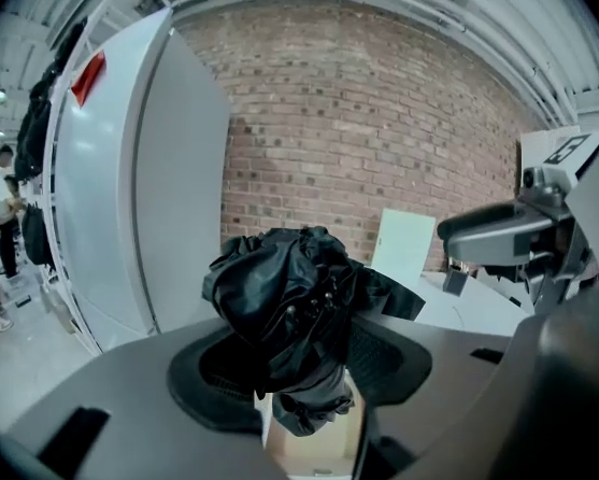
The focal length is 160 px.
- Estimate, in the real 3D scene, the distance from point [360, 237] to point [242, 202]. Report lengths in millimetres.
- About 646 millimetres apart.
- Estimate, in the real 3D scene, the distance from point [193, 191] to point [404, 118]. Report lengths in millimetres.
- About 1073 millimetres apart.
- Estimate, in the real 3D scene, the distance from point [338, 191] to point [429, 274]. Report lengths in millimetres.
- About 738 millimetres apart.
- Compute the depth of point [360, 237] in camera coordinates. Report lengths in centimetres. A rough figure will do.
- Somewhere near 83 centimetres.
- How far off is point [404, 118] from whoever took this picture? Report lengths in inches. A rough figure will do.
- About 26 inches from the camera.
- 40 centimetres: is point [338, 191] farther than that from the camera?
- yes
